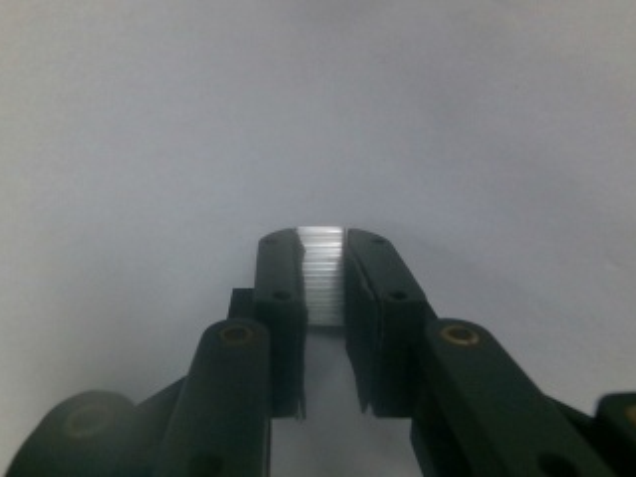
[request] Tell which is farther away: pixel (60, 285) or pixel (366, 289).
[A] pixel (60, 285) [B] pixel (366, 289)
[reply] A
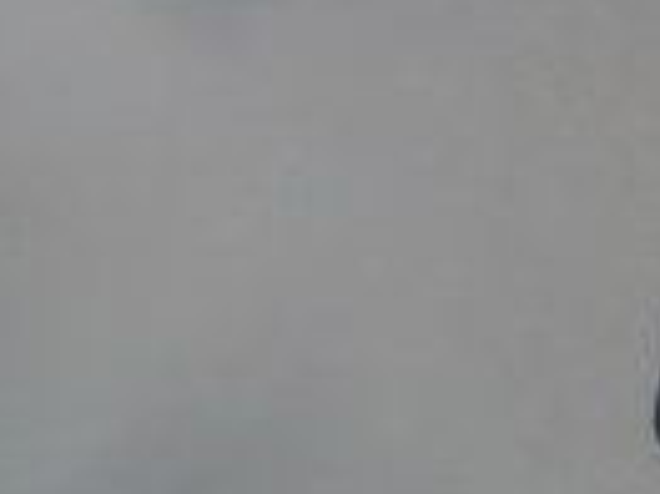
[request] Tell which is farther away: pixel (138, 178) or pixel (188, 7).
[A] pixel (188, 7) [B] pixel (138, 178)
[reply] A
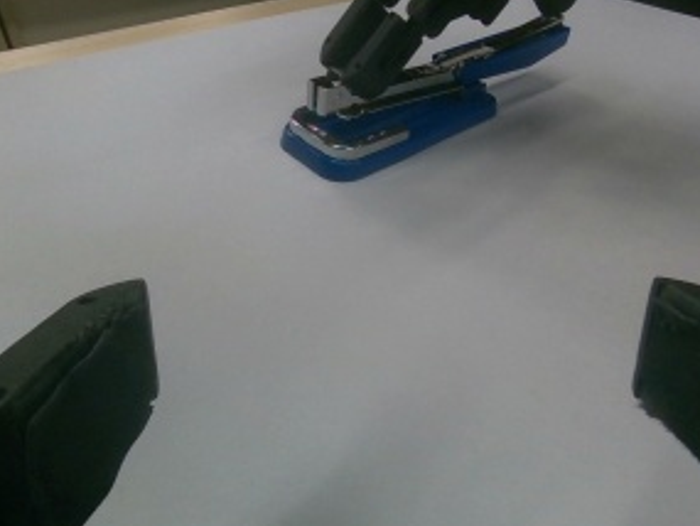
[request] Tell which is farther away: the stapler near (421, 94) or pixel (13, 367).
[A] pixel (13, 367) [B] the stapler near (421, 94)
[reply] B
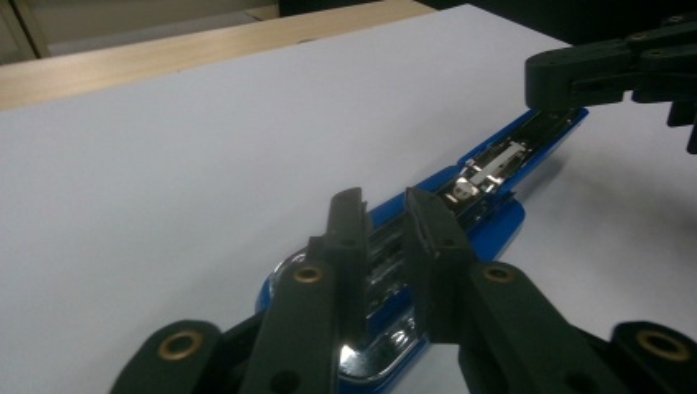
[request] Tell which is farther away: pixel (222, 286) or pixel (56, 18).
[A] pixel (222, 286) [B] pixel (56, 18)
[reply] B
